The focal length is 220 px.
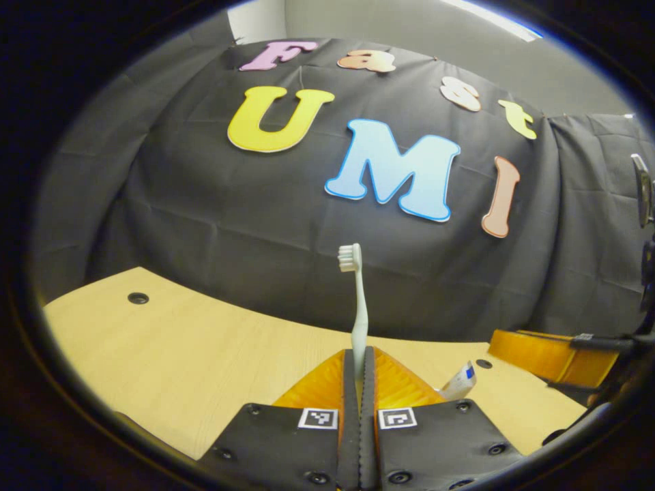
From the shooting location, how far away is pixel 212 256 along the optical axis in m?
0.664

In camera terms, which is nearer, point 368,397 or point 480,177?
point 368,397

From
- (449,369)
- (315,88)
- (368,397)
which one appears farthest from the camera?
(315,88)

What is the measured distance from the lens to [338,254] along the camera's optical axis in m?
0.673

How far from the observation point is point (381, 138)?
64.2cm

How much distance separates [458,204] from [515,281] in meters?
0.494

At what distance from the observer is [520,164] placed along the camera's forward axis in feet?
2.117

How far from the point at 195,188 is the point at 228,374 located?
656 mm

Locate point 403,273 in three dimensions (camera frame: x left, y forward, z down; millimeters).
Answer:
(-251, 684, 107)

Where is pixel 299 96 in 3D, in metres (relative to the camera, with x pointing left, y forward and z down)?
(0.128, 0.621, -0.618)

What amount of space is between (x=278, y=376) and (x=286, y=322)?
22.3 centimetres

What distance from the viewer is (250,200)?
0.654 meters

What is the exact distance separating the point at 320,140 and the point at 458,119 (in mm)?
583

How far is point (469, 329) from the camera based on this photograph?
2.311 feet

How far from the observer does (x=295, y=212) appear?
66.2 centimetres

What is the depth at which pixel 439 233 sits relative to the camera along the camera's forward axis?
0.676 metres

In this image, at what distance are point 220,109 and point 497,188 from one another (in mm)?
1154

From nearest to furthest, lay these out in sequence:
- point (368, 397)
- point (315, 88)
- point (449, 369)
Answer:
point (368, 397)
point (449, 369)
point (315, 88)

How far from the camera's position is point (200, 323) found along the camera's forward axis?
41.3cm

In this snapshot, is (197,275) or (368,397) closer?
(368,397)

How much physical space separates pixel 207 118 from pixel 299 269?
75.6cm

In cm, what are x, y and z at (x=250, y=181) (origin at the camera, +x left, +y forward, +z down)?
(25.3, 64.9, -23.5)
